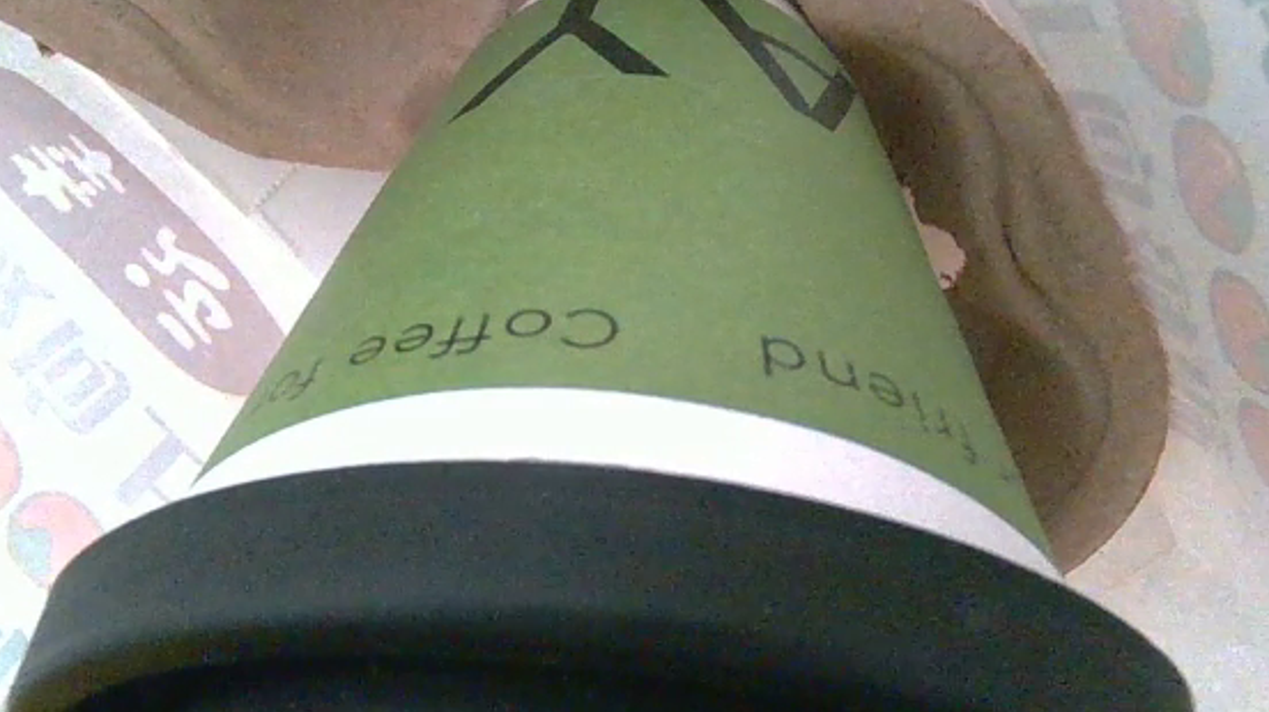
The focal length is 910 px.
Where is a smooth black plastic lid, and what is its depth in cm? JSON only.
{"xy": [548, 582], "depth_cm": 4.5}
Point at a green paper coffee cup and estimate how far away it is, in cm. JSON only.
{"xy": [598, 605], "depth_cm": 4.4}
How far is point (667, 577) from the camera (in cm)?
4.5
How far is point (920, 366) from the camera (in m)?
0.070
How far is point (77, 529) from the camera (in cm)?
22.4
